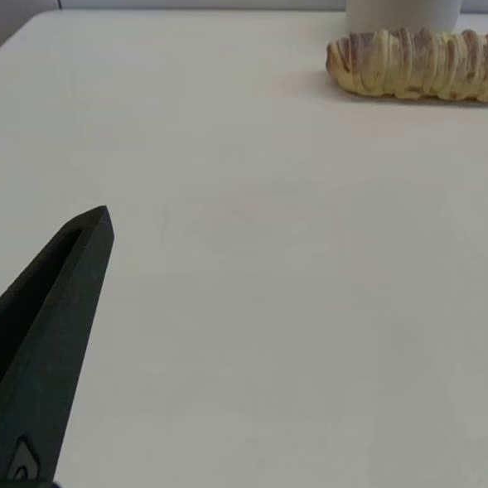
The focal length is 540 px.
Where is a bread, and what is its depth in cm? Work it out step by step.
Location: (446, 65)
Edge pixels: (422, 97), (424, 30)
Apparent span = √((424 - 422)² + (97 - 30)²) = 67 px
Real span ≈ 5.1 cm
Depth = focal length × real span / apparent span = 540 × 5.1 / 67 = 41.1 cm
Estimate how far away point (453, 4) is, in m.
0.47
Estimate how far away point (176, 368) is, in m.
0.23
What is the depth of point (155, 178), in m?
0.34
